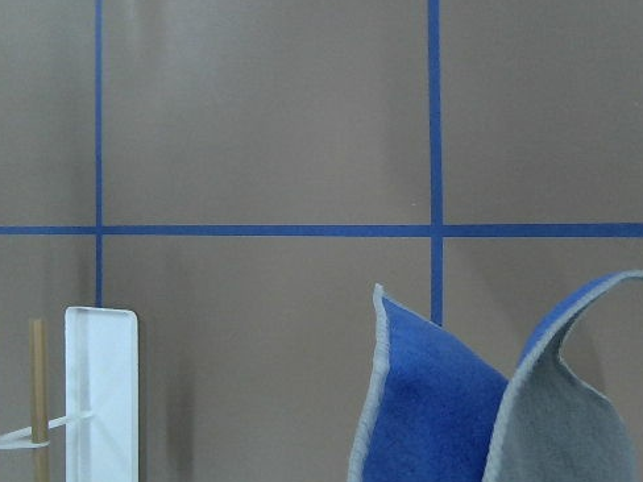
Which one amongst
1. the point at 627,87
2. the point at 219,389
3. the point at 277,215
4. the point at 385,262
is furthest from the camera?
the point at 219,389

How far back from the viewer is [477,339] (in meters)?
0.479

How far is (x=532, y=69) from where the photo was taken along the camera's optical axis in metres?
0.457

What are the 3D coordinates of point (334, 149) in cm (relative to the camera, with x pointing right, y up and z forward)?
(1.1, 8.2, 54.6)

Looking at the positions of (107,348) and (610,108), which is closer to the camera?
(610,108)

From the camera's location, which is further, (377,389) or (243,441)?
(243,441)

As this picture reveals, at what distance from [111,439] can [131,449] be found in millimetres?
32

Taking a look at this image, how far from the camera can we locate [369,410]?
21.1 cm

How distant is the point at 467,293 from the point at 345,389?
5.62 inches

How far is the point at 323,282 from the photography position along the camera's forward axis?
552mm

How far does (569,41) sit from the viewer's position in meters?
0.443

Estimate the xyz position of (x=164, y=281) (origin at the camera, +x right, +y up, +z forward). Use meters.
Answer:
(-0.166, -0.043, 0.652)

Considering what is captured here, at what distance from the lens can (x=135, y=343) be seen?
2.189 ft

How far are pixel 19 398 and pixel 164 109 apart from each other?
16.61 inches

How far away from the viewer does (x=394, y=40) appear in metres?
0.515

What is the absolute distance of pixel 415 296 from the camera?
1.660ft

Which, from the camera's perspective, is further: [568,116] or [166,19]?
[166,19]

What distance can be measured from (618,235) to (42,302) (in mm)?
646

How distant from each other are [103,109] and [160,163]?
4.25 inches

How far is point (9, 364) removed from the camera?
0.792 m

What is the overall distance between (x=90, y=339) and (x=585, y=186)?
55.2cm

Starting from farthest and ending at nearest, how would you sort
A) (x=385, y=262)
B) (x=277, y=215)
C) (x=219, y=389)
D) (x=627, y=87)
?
(x=219, y=389), (x=277, y=215), (x=385, y=262), (x=627, y=87)

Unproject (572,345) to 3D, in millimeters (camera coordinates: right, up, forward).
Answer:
(185, -77, 442)
